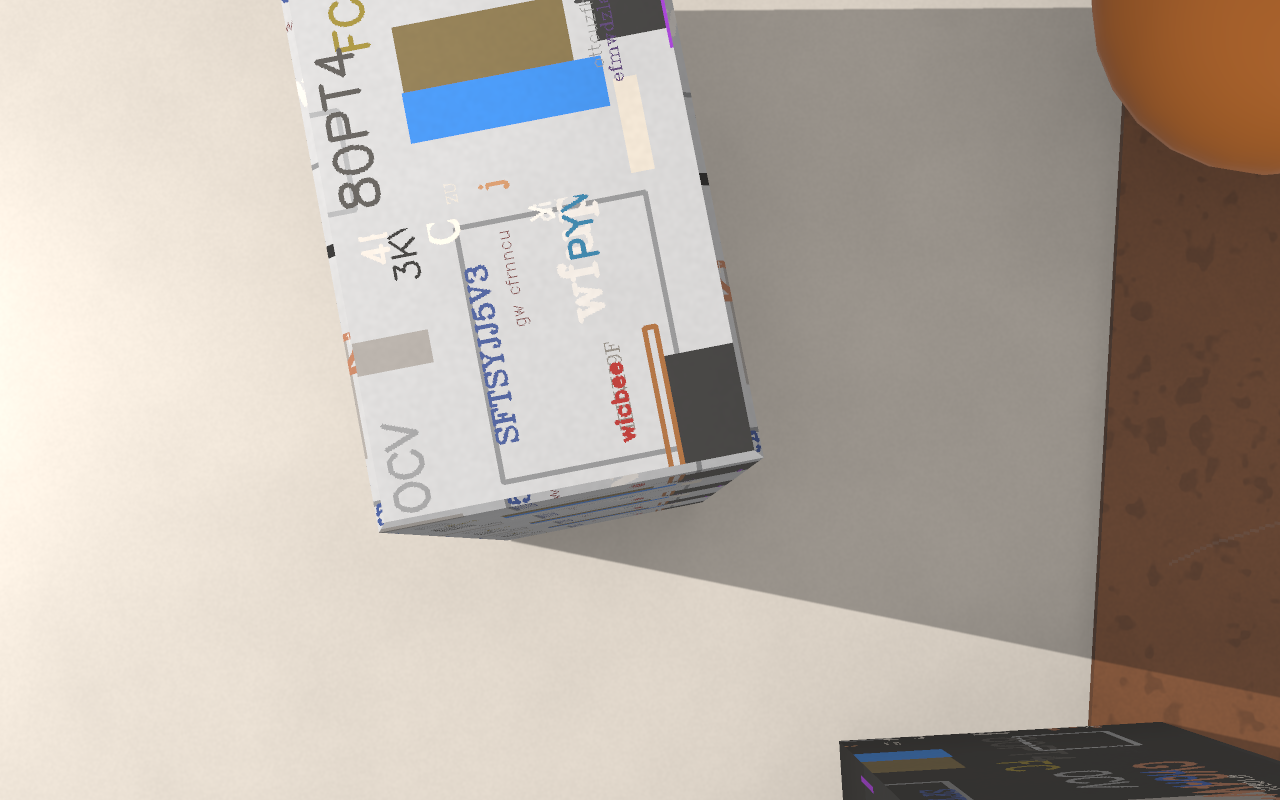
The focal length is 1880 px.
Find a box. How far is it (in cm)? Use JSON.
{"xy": [522, 260], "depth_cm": 17.6}
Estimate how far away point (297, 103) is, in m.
0.354
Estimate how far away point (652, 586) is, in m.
0.347
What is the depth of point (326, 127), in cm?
17.7
